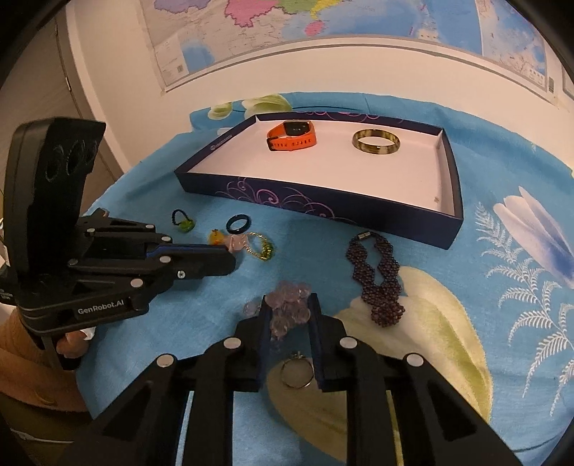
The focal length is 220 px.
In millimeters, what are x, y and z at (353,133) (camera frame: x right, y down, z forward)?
(92, -161, 269)

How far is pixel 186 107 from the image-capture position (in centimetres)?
50.0

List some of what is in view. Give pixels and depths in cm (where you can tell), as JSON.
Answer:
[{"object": "pale crystal bracelet", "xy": [292, 312]}, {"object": "blue cloth", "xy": [448, 272], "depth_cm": 12.2}, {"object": "small metal hoop", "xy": [296, 369]}]

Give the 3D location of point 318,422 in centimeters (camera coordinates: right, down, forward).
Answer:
(1.5, 8.9, 8.6)

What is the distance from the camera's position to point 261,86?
369 mm

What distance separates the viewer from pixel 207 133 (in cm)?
41.1

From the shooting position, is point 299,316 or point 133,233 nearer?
point 299,316

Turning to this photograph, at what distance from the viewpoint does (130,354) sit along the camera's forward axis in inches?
4.95

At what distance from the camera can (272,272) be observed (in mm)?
153

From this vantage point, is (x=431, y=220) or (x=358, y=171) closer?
(x=431, y=220)

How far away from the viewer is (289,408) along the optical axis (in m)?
0.094

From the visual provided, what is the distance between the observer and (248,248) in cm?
17.0

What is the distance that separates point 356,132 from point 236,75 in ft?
1.073

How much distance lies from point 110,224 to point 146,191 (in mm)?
200

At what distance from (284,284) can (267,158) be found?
0.193 metres

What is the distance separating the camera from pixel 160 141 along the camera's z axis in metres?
0.686

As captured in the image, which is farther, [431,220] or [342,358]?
[431,220]

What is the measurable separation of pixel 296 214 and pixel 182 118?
0.617 metres
